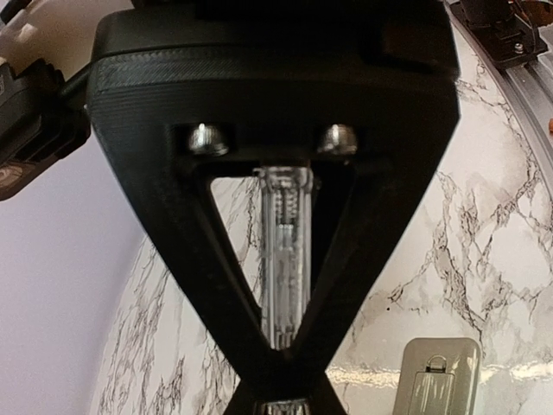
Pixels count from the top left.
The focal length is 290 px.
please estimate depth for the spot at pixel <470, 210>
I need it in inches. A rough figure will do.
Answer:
That's 7 in.
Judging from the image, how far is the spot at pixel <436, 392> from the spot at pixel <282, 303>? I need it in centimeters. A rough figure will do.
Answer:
13 cm
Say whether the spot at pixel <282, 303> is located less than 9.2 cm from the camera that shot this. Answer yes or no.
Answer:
yes
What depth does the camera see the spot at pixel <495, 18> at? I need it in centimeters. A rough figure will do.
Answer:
Around 22 cm.
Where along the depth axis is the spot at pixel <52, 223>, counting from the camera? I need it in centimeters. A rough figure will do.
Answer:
Close to 50 cm.
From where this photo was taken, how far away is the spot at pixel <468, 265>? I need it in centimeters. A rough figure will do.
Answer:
It's 17 cm away.
